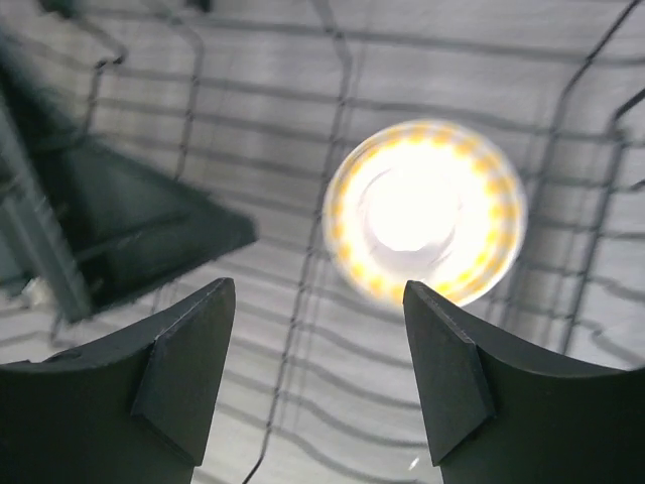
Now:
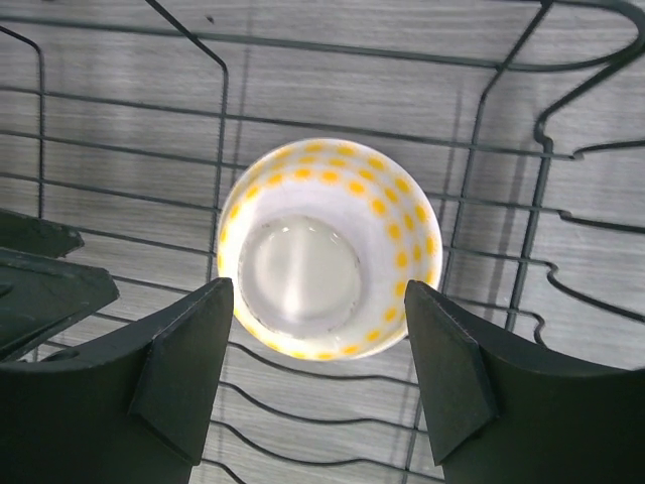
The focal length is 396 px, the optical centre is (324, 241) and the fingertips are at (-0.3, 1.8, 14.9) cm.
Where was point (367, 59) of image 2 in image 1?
[465, 53]
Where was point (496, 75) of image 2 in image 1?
[582, 68]
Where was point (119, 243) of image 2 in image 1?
[239, 204]
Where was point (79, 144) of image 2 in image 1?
[219, 123]
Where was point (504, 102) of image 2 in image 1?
[586, 95]
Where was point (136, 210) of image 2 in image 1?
[258, 179]
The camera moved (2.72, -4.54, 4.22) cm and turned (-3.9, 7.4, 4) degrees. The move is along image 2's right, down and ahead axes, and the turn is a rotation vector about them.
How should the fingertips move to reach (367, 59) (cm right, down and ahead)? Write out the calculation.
In image 1: (465, 53)
Lens distortion: too large to triangulate
Estimated depth ≈ 21.9 cm
Right of the camera = (x − centre x) × depth / focal length = (367 − 324) × 21.9 / 396 = 2.4 cm
Down from the camera = (y − centre y) × depth / focal length = (59 − 241) × 21.9 / 396 = -10.1 cm
Offset = (right, down, depth) − fingertips = (2.4, -10.1, 21.9) − (-0.3, 1.8, 14.9) = (2.7, -11.9, 7.0) cm
Between the fingers? no
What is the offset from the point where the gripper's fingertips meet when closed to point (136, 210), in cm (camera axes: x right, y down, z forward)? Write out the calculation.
In image 1: (258, 179)
Lens distortion: small
Corrected for the turn = (258, 179) rotated by (3.9, -7.4, -4) degrees = (197, 155)
Shift in x = 197 − 136 = 61 px
Pixels from centre = 197 − 324 = -127 px
Depth = (focal length × move right − pixels from centre × move ahead) / shift = (396 × 2.72 − (-127) × 4.22) / 61 = (1077.12 − (-535.94)) / 61 = 1613.06 / 61 = 26.4 cm
Right of the camera = (x − centre x) × depth / focal length = (136 − 324) × 26.4 / 396 = -12.5 cm
Down from the camera = (y − centre y) × depth / focal length = (210 − 241) × 26.4 / 396 = -2.1 cm
Offset = (right, down, depth) − fingertips = (-12.5, -2.1, 26.4) − (-0.3, 1.8, 14.9) = (-12.2, -3.9, 11.5) cm
Between the fingers? no
